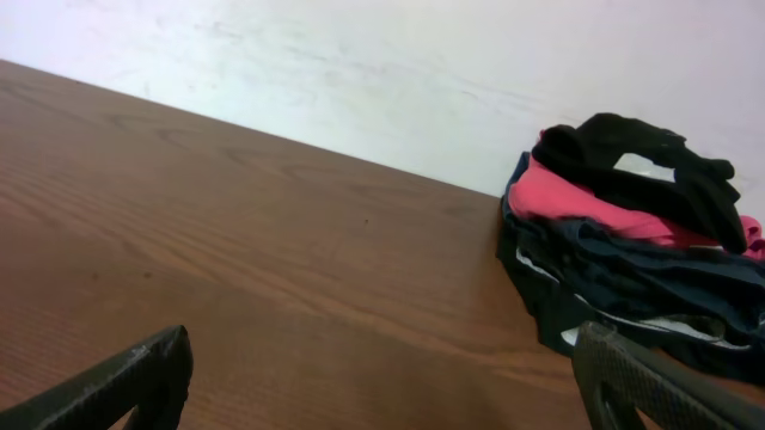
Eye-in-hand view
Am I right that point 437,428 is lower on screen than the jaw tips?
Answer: Yes.
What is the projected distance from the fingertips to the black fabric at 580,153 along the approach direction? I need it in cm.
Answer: Approximately 30.2 cm.
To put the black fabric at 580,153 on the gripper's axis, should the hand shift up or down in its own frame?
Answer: The gripper should go down.
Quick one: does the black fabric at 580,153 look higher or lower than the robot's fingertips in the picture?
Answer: In the picture, the black fabric at 580,153 appears higher than the robot's fingertips.
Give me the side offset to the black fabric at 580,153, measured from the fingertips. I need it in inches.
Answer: Close to 7.8 in right.
